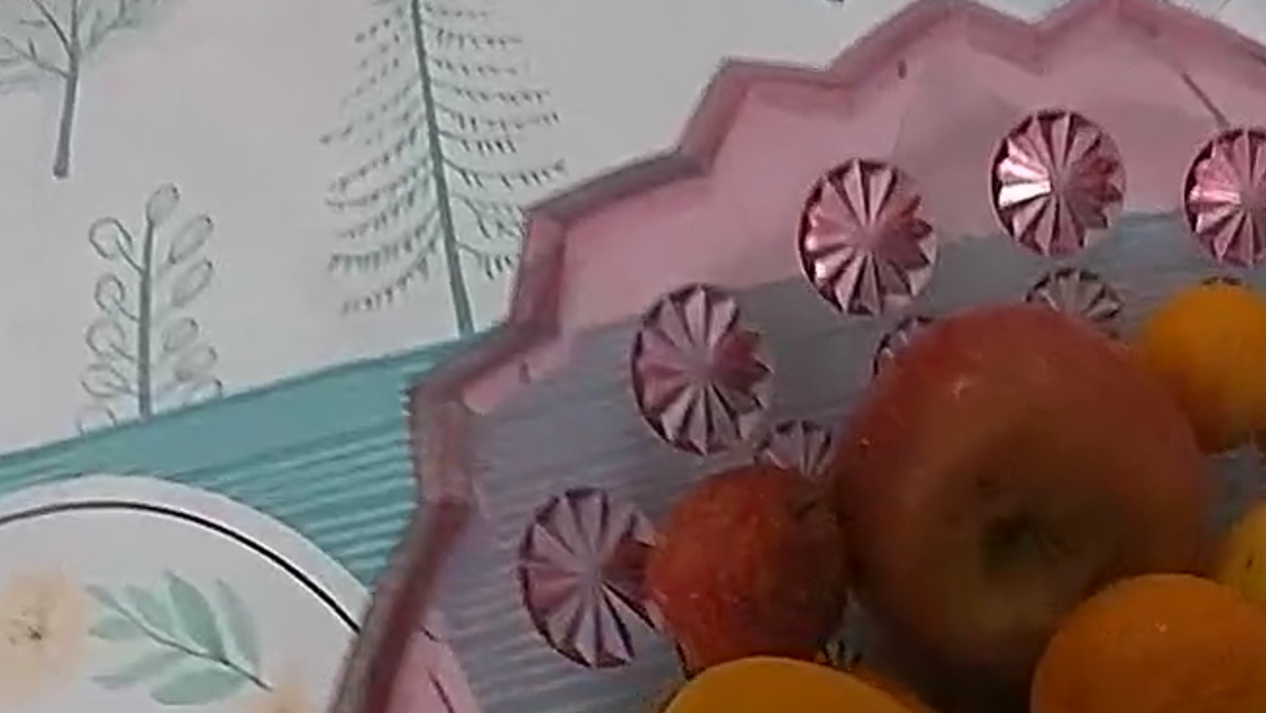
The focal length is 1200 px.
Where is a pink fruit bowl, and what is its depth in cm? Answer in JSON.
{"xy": [494, 408], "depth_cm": 17.8}
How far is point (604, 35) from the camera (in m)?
0.307
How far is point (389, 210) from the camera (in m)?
0.278
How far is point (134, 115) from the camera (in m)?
0.291
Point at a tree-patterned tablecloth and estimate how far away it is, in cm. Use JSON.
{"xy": [125, 78], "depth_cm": 29.8}
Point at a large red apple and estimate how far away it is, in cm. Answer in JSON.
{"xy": [1022, 496], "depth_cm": 18.1}
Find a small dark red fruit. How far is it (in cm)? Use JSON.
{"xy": [750, 568], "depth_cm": 18.1}
